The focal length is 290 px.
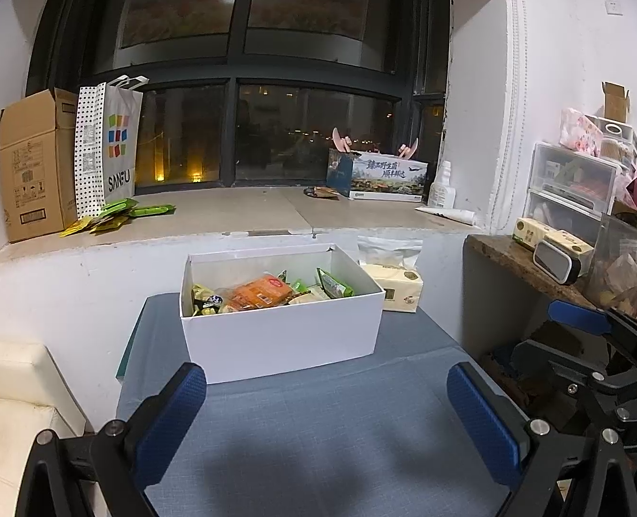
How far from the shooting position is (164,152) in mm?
949

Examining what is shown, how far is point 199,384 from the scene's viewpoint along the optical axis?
0.334 ft

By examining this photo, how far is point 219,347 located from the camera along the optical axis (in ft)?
1.148

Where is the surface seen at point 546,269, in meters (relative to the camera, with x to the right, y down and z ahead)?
(0.556, 0.016, 0.559)

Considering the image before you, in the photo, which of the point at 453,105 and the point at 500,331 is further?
the point at 500,331

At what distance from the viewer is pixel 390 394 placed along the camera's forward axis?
1.238ft

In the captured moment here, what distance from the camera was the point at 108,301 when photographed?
54.0 cm

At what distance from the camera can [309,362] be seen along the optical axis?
415 mm

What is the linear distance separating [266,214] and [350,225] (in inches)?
8.21

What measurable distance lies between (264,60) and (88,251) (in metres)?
0.856

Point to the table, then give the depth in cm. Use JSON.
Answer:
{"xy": [334, 450], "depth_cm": 29.0}

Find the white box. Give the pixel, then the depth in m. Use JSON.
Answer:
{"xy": [282, 336], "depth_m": 0.376}

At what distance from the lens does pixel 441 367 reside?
0.430 m

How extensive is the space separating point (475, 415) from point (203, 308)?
41.7 cm

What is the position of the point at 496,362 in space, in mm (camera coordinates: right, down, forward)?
(757, 430, 1020)

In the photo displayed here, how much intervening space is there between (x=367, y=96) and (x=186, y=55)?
0.741 metres

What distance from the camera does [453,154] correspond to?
893 mm

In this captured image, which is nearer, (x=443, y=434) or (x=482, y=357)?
(x=443, y=434)
